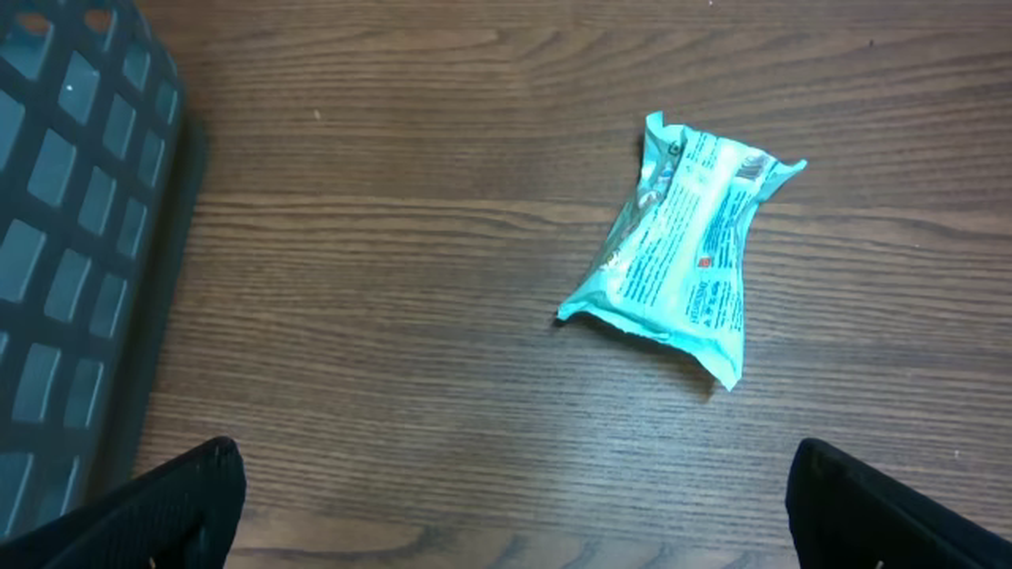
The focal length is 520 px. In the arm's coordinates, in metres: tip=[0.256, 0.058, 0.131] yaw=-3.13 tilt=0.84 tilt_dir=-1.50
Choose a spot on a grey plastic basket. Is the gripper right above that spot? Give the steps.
Grey plastic basket: at (100, 139)
Going straight down, the gripper lands at: (525, 482)
Gap right in the picture: about -0.168 m
Gap up in the picture: about 0.123 m
Picture right, in the arm's axes = (cos(yaw), sin(yaw)) = (cos(-3.13), sin(-3.13)) = (-1.000, -0.012)
Picture up, in the arm's axes = (-sin(yaw), cos(yaw)) = (0.012, -1.000)
Move = gap right * picture right + gap up * picture up = -0.168 * (-1.000, -0.012) + 0.123 * (0.012, -1.000) = (0.169, -0.121) m
New position = tip + move = (0.256, 0.058) + (0.169, -0.121) = (0.425, -0.063) m
Length of the move = sqrt(0.169^2 + (-0.121)^2) = 0.208 m
Lined up (within 0.02 m)? 0.208 >= 0.02, so no
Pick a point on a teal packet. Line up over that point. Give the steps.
Teal packet: at (661, 290)
Going straight down, the gripper lands at: (525, 482)
Gap right in the picture: about 0.059 m
Gap up in the picture: about 0.077 m
Picture right, in the arm's axes = (cos(yaw), sin(yaw)) = (cos(-3.13), sin(-3.13)) = (-1.000, -0.012)
Picture up, in the arm's axes = (-sin(yaw), cos(yaw)) = (0.012, -1.000)
Move = gap right * picture right + gap up * picture up = 0.059 * (-1.000, -0.012) + 0.077 * (0.012, -1.000) = (-0.058, -0.078) m
New position = tip + move = (0.256, 0.058) + (-0.058, -0.078) = (0.198, -0.020) m
Length of the move = sqrt((-0.058)^2 + (-0.078)^2) = 0.097 m
Lined up to begin with (within 0.02 m)? 0.097 >= 0.02, so no
